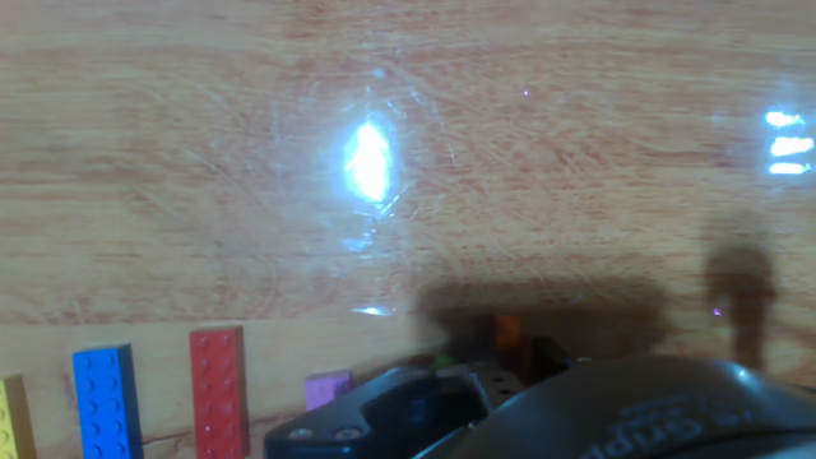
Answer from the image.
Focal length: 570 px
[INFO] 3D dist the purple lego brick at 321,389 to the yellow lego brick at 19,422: 4.3 inches
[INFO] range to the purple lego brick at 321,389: 8.1 inches
